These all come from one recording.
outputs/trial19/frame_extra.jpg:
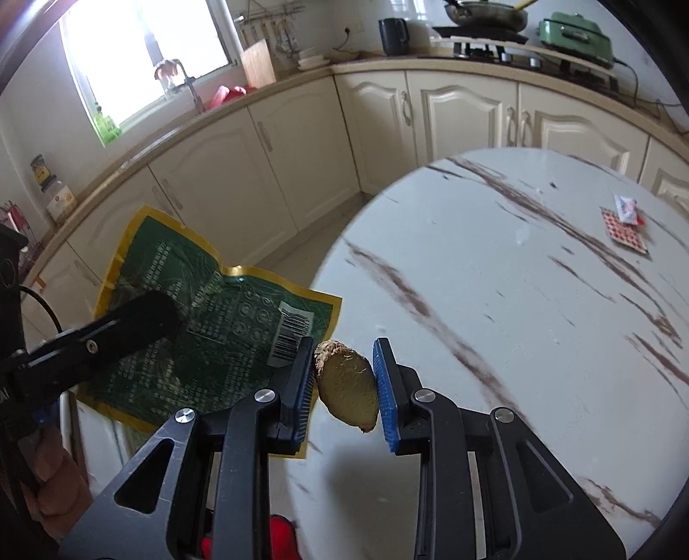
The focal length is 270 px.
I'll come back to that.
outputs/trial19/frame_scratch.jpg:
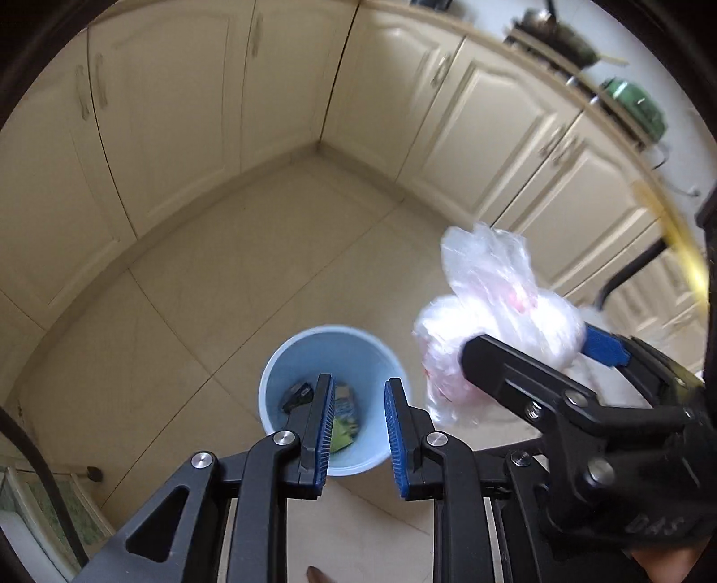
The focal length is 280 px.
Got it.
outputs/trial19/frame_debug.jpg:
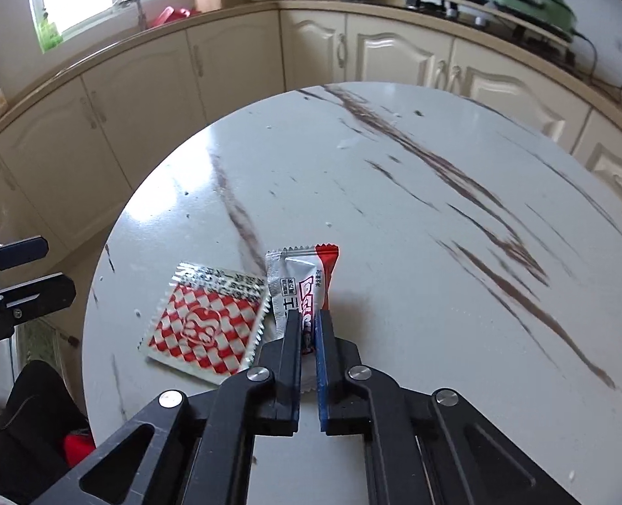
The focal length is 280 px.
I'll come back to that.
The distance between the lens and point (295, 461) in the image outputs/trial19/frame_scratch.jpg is 7 cm.
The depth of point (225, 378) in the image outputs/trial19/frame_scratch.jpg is 61 cm.
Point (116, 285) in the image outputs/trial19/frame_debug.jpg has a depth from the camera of 15 cm.
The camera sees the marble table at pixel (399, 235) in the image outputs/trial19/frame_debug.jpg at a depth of 17 cm.
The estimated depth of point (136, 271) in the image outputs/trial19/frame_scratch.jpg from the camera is 65 cm.
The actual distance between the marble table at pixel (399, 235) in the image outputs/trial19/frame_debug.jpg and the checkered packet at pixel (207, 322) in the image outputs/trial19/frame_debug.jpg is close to 12 cm.
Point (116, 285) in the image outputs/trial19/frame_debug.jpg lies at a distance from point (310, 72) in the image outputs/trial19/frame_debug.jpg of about 116 cm.
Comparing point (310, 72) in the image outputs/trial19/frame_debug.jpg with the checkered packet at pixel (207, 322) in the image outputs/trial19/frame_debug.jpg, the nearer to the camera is the checkered packet at pixel (207, 322) in the image outputs/trial19/frame_debug.jpg.
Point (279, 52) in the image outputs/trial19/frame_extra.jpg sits 114 cm from the camera.
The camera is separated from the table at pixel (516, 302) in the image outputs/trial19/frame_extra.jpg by 14 cm.
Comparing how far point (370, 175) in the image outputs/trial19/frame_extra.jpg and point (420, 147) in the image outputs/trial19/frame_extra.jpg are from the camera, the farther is point (370, 175) in the image outputs/trial19/frame_extra.jpg.
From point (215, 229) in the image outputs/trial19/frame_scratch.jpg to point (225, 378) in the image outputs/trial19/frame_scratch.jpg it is 49 cm.
